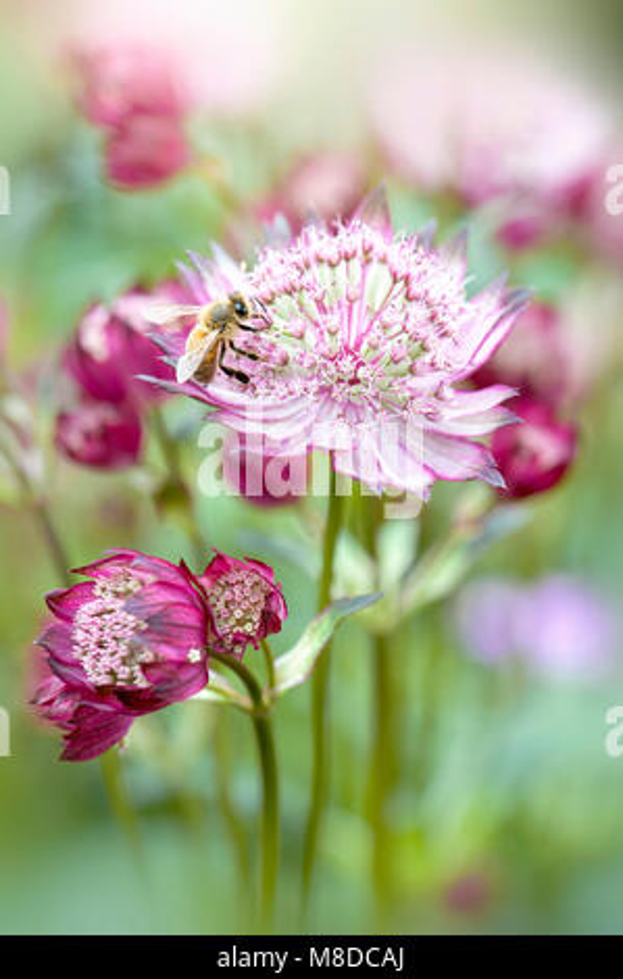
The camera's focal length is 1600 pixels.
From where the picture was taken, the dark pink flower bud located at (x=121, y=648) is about twelve centimetres away.
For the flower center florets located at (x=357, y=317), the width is two centimetres.
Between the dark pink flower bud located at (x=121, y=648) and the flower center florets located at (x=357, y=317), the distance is four centimetres.
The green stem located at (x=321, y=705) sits fourteen centimetres from the camera.
